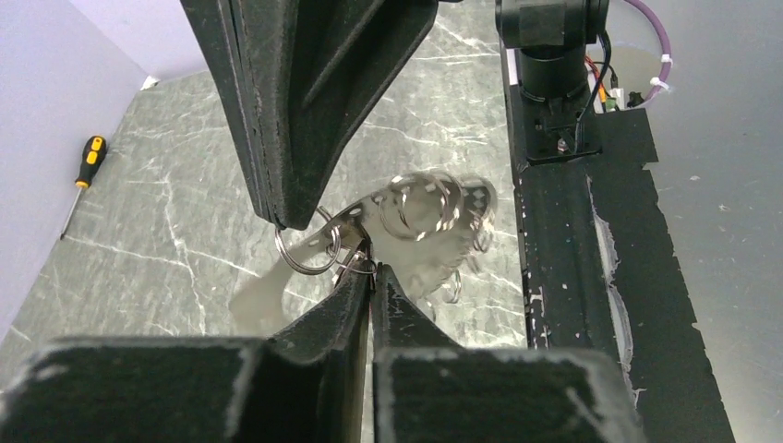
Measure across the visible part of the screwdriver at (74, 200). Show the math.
Physical size ≈ 18.7 cm
Edges: (60, 238), (100, 137)
Size in pixels = √((100 − 60)² + (238 − 137)²) = 109 px
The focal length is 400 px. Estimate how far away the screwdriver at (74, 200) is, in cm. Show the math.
Depth = focal length × physical size / size in pixels = 400 × 18.7 / 109 = 68.6 cm
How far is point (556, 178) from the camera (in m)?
0.384
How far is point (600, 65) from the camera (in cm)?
43.3
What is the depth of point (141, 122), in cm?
72.4
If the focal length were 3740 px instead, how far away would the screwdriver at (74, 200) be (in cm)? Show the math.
Depth = focal length × physical size / size in pixels = 3740 × 18.7 / 109 = 641.6 cm
